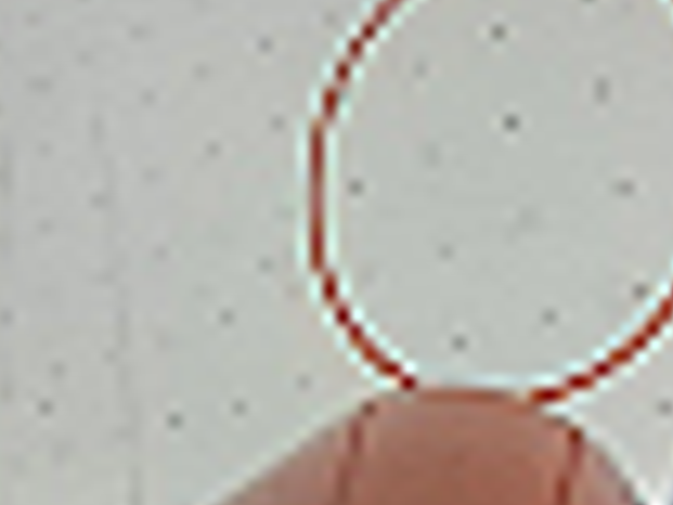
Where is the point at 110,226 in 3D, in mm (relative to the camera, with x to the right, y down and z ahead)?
(-71, -8, 395)

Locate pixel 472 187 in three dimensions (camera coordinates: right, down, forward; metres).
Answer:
(0.035, -0.017, 0.300)

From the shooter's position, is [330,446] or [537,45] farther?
[537,45]

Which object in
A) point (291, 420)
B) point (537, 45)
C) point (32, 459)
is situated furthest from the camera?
point (32, 459)

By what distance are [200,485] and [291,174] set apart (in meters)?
0.094

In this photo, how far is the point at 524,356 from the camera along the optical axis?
28.2 cm

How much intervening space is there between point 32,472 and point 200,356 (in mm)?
84

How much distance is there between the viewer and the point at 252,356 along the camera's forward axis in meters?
0.344

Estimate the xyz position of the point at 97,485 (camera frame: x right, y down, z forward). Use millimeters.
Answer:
(-72, 73, 381)

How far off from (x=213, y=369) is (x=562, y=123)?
13.2cm

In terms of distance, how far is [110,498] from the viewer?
376 millimetres

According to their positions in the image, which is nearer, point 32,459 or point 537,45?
point 537,45

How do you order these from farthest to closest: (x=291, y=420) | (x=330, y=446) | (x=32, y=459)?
(x=32, y=459) → (x=291, y=420) → (x=330, y=446)

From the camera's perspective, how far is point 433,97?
313mm

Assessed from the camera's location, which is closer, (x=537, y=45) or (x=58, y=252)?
(x=537, y=45)

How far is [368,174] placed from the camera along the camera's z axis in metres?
0.324

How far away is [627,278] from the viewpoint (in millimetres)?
266

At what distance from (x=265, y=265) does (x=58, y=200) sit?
0.333 ft

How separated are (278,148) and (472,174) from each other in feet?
0.235

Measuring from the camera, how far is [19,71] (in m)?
0.441

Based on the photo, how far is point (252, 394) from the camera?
0.342m

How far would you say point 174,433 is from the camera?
1.184ft
